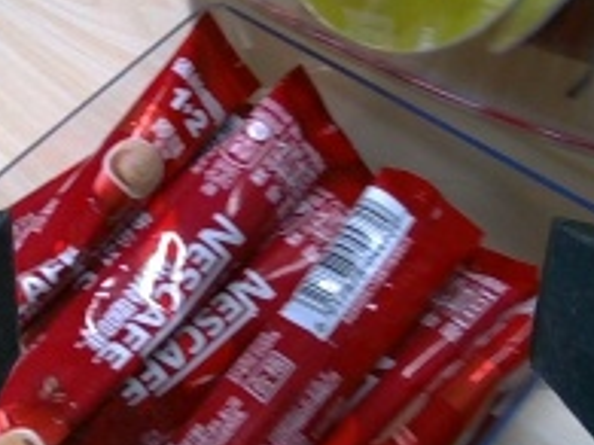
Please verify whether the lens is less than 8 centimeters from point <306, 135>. nope
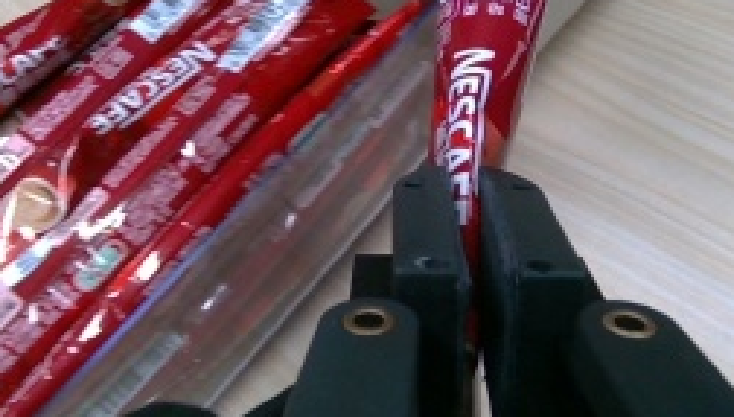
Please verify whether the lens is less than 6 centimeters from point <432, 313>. nope
